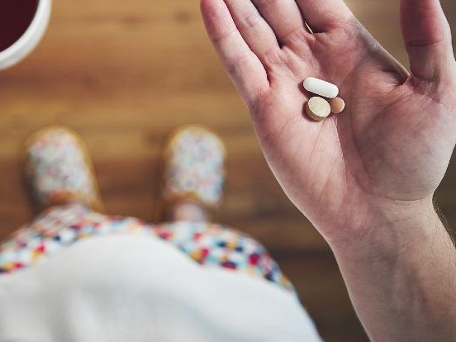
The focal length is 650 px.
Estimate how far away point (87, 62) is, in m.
1.096
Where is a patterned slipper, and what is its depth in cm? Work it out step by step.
Position in the image: (193, 168)
Edge pixels: (190, 201), (196, 125)
Size in the image = √((196 - 190)² + (201 - 125)²) = 76 px
True size ≈ 12.5 cm
Distance = focal length × true size / size in the image = 650 × 12.5 / 76 = 106.9 cm
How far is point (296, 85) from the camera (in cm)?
68.2
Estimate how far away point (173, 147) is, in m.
1.072
